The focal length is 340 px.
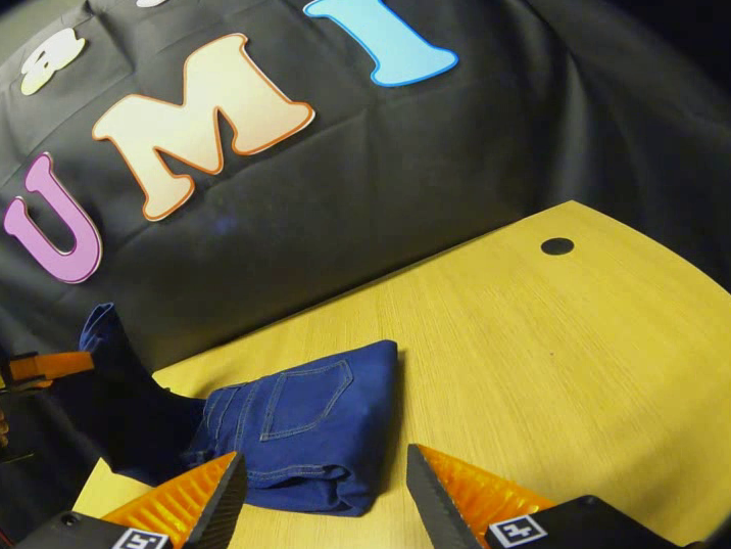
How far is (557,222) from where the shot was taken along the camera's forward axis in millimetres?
517

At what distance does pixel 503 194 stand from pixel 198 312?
0.664 m

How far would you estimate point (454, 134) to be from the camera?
0.502 metres

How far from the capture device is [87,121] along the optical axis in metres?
0.397

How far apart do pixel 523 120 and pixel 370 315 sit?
20.09 inches

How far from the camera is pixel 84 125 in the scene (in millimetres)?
398

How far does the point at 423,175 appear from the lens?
20.87 inches

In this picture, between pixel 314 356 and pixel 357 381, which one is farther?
pixel 314 356

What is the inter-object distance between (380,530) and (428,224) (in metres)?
0.521

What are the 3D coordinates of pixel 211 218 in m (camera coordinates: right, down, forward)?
(-0.266, -0.120, 0.524)

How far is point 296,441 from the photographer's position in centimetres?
27.8

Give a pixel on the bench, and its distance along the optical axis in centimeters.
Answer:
(587,370), 25.2 centimeters

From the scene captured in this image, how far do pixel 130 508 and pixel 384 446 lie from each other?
24.5 centimetres

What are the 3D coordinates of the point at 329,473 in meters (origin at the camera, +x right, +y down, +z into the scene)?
(-0.025, 0.183, 0.219)

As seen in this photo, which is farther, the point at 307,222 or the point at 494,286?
the point at 307,222

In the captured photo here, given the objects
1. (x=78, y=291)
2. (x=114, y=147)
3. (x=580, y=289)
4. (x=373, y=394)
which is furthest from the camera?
(x=78, y=291)

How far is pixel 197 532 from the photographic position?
57mm

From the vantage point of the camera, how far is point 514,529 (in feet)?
0.185
